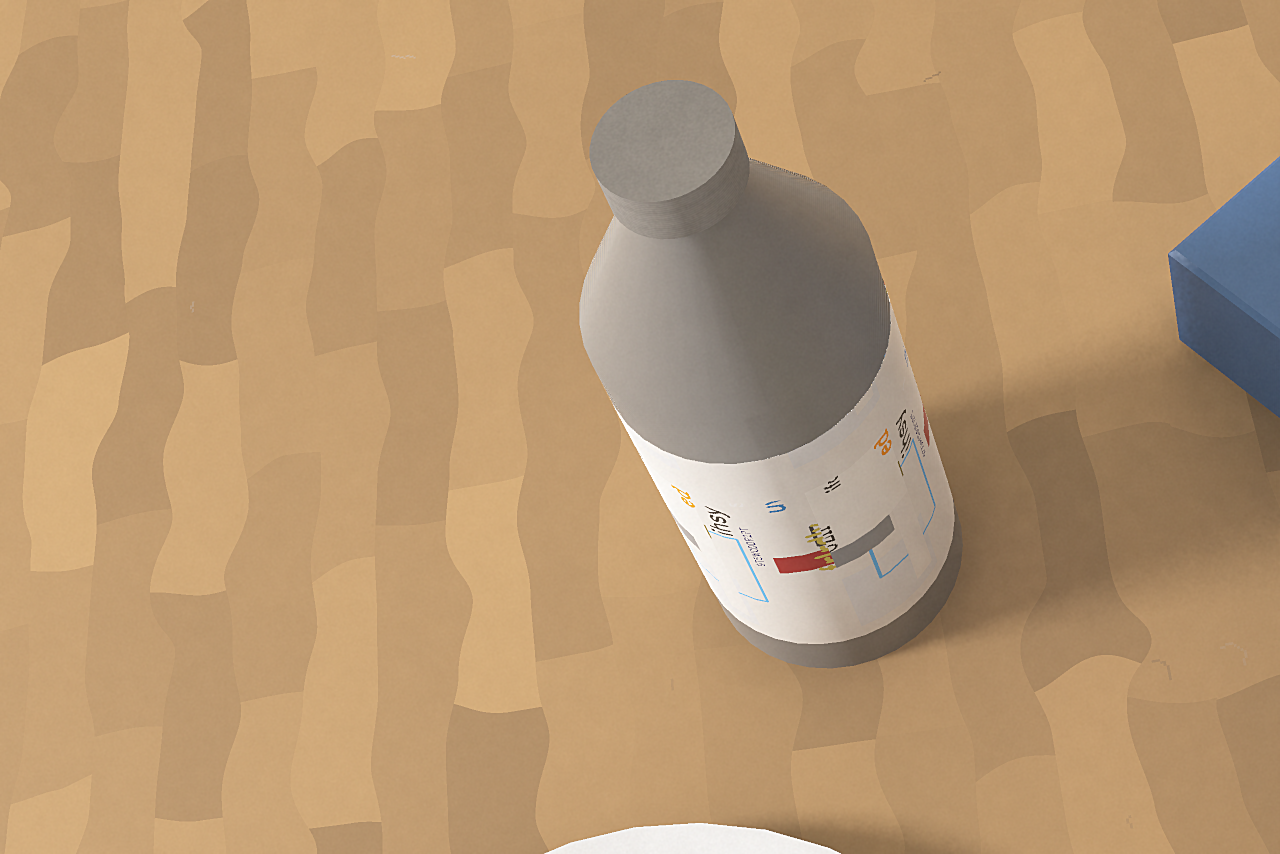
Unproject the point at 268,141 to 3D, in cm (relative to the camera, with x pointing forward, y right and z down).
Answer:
(75.0, -11.7, -9.0)

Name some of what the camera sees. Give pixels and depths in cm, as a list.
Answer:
- bottle [765,384]: 49.8 cm

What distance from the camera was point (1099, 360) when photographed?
632 millimetres

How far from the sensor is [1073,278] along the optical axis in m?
0.647

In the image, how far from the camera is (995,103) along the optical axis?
0.684 metres

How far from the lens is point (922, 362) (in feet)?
2.121

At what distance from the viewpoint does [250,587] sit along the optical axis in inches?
26.28

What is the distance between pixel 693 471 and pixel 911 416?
57mm

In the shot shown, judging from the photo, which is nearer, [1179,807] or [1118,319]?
[1179,807]

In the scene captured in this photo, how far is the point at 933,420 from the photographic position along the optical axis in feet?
2.089

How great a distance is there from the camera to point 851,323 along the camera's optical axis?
0.503m

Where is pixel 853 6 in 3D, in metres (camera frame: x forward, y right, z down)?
(0.715, 0.064, -0.126)

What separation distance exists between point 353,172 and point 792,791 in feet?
0.833

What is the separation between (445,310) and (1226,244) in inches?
9.06

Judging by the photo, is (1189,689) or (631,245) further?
(1189,689)

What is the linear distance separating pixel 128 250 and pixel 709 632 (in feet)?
0.790

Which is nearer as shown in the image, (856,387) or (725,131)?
(725,131)

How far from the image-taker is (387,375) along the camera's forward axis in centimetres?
69.2
